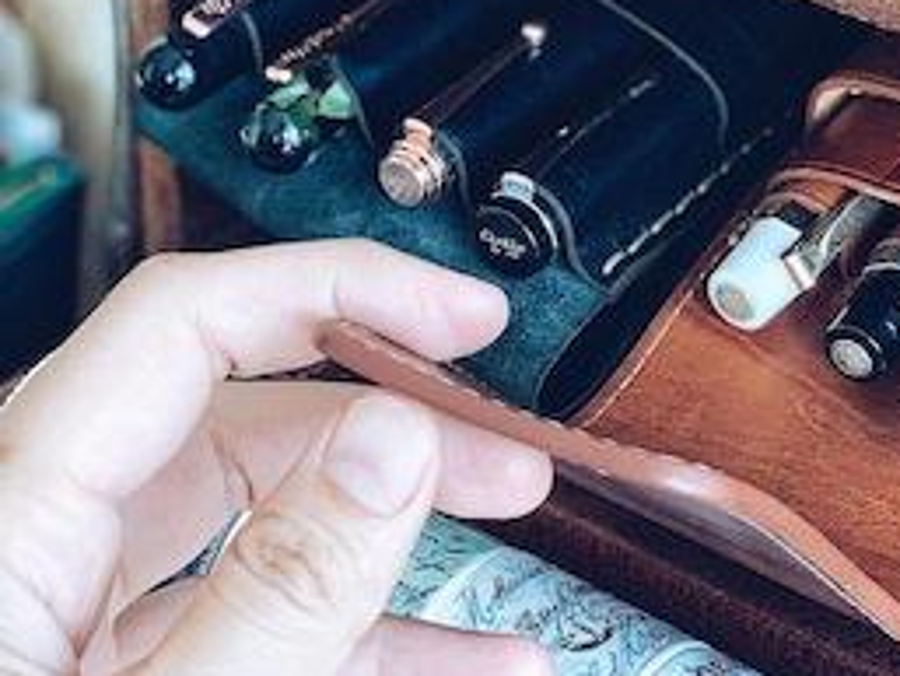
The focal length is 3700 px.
The real-world width of the white pen cap at (754, 274) is close to 16 mm.
